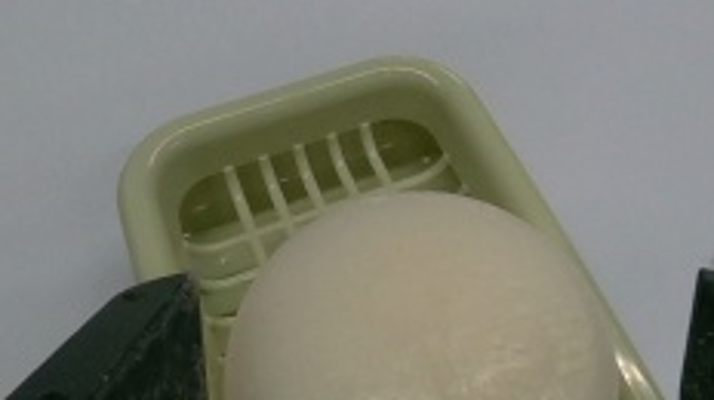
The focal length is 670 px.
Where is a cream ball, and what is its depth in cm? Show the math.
Pixel: (423, 389)
Edge pixels: (226, 389), (617, 389)
Size in pixels = 617 - 226 = 391 px
Physical size ≈ 6.4 cm
Distance from the camera = focal length * physical size / size in pixels = 670 * 6.4 / 391 = 11.0 cm
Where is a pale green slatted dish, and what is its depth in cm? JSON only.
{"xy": [383, 127], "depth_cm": 16.8}
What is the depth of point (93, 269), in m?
0.172
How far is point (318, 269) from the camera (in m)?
0.112
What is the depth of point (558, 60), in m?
0.204
